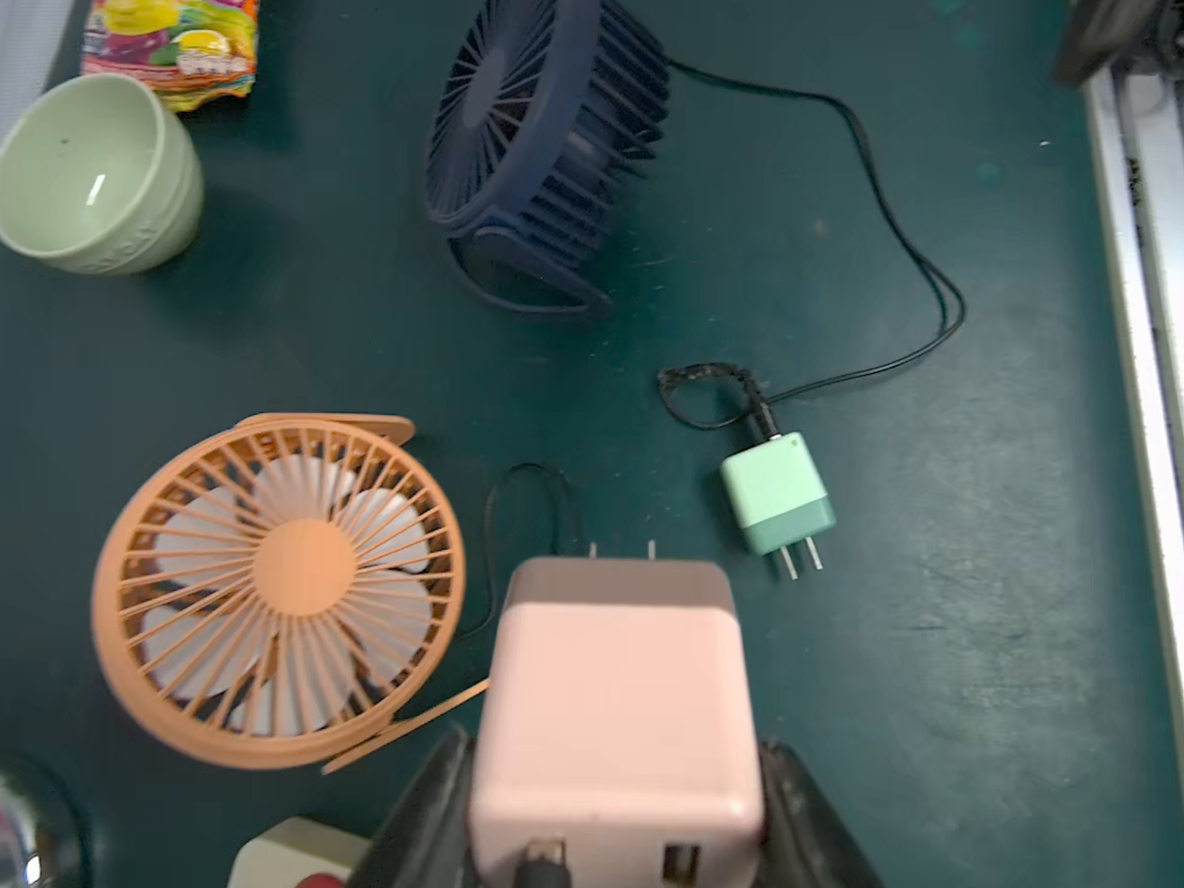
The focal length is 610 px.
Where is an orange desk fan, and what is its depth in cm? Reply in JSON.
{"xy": [281, 563], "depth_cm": 23.8}
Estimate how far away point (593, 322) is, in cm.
34.4
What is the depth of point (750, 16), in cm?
38.1
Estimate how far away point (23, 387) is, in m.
0.382
